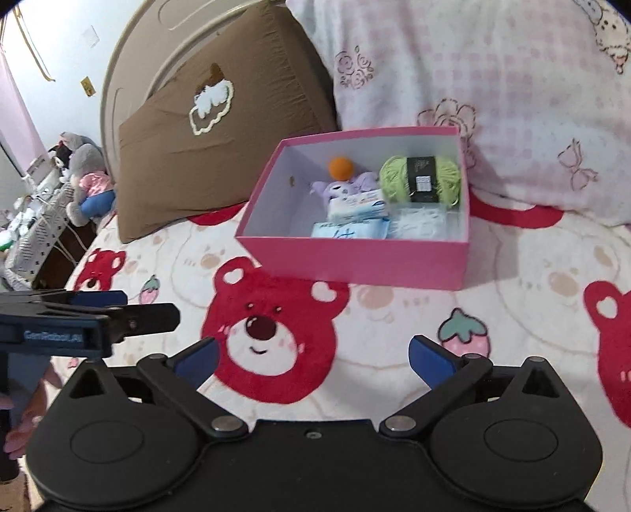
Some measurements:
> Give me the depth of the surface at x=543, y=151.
about 29.4 centimeters
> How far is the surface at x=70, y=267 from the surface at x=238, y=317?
about 115.1 centimeters
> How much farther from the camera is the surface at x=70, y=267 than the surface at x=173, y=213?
about 38.4 centimeters
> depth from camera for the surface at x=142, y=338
about 48.1 centimeters
